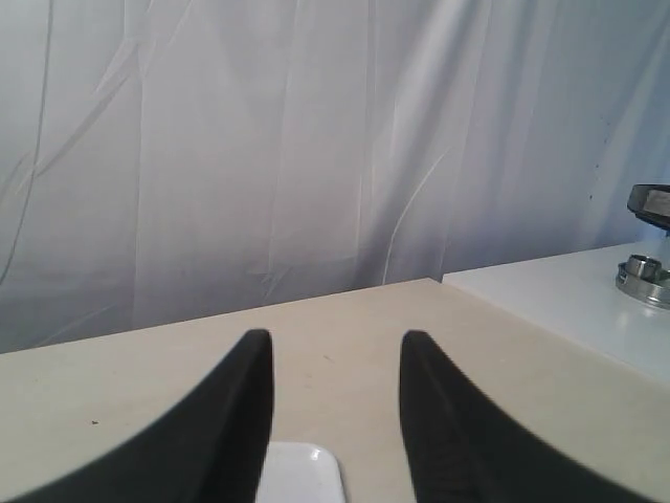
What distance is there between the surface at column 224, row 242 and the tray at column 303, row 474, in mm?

about 402 mm

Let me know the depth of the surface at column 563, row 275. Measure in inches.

about 39.9 in

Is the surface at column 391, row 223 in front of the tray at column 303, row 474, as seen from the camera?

no

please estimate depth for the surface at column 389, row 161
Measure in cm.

about 87.3 cm

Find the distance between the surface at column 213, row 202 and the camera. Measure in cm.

about 73.4 cm

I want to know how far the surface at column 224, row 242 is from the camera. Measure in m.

about 0.762 m

